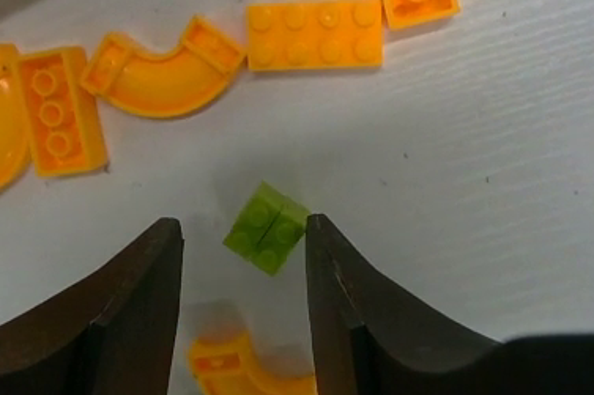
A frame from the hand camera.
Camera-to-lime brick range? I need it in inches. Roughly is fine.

roughly 6 inches

